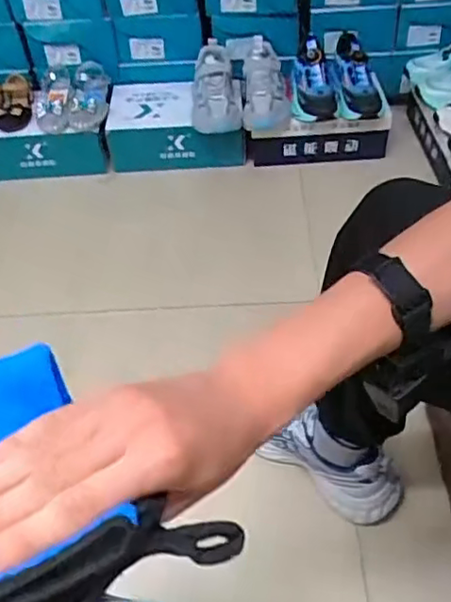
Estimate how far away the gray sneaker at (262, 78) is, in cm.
139.5
